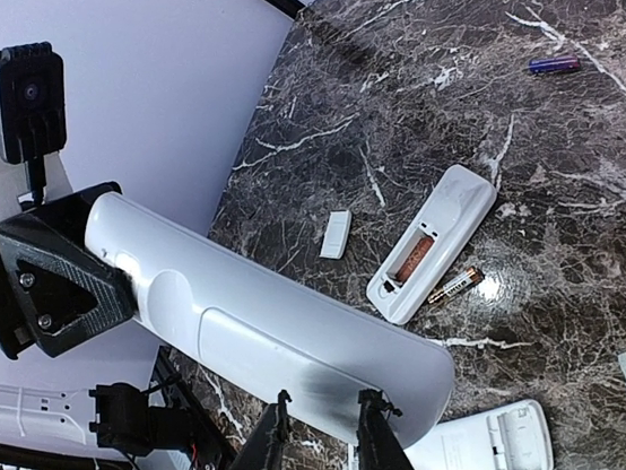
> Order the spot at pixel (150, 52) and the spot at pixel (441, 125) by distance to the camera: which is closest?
spot at pixel (441, 125)
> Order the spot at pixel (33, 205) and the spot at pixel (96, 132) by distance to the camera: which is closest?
spot at pixel (33, 205)
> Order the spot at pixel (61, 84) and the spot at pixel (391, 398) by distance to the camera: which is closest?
spot at pixel (391, 398)
